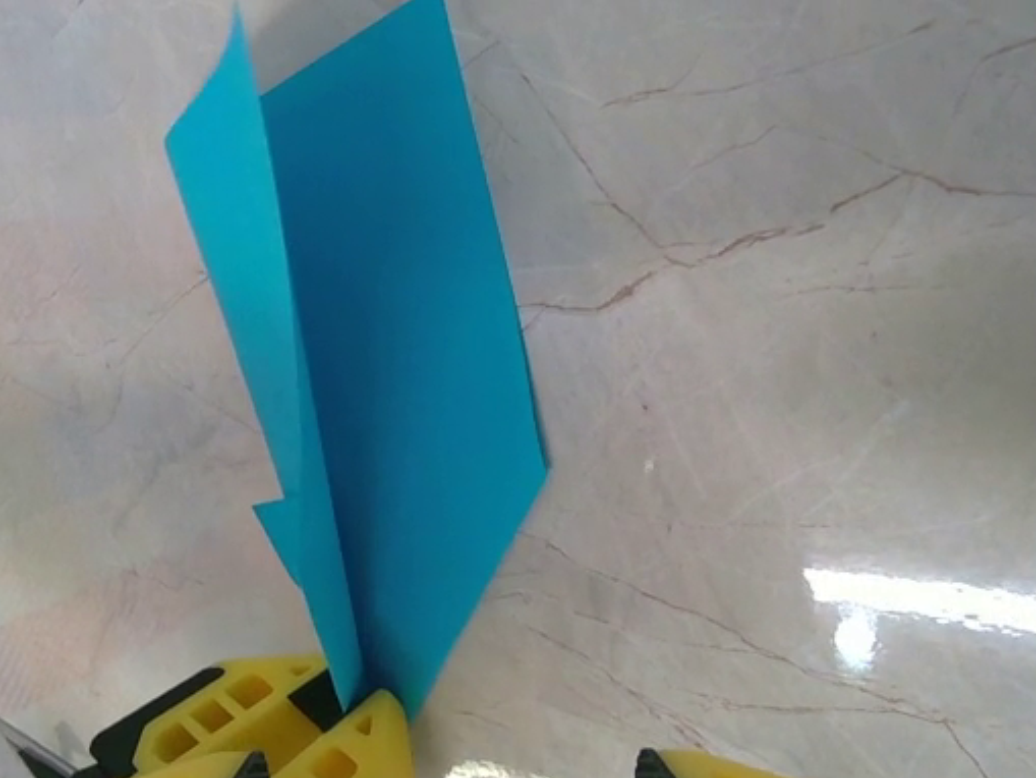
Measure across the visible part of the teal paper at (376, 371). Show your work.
True size ≈ 14.3 cm
Edge pixels: (305, 71), (445, 660)
Size in pixels = √((445 − 305)² + (660 − 71)²) = 605 px
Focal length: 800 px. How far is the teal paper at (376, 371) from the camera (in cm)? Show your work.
Depth = focal length × true size / size in pixels = 800 × 14.3 / 605 = 18.9 cm
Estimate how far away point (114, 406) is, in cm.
28.2
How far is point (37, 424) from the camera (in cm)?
33.3
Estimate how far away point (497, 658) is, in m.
0.197
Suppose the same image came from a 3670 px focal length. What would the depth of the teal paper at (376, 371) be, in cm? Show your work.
Depth = focal length × true size / size in pixels = 3670 × 14.3 / 605 = 86.7 cm
